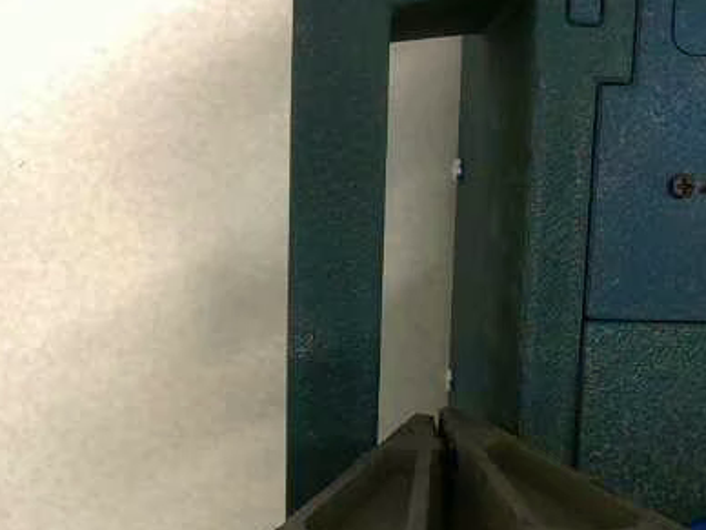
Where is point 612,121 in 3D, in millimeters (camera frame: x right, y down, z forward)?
(35, -20, 108)

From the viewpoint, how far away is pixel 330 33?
0.351 feet

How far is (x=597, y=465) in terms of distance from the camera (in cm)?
11.4

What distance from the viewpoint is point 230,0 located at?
0.620 ft

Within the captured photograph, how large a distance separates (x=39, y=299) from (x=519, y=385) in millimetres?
130

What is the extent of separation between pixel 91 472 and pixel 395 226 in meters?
0.099

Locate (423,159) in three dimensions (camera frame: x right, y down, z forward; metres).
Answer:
(0.017, -0.025, 0.192)

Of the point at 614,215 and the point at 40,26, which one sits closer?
the point at 614,215

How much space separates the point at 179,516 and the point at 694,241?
0.148m

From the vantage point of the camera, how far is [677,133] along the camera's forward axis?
108 mm

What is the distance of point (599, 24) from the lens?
0.106m

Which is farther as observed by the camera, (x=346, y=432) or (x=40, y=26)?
(x=40, y=26)

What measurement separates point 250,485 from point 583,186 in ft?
0.424

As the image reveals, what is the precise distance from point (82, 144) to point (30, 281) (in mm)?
36

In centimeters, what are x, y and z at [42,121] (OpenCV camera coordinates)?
(-7.3, -3.4, 19.0)

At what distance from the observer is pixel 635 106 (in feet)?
0.352

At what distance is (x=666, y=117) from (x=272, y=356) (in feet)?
0.389

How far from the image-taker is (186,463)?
20.1 centimetres

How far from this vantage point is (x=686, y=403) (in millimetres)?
113

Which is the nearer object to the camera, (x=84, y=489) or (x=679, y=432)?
(x=679, y=432)

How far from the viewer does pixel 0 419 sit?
19.8 cm
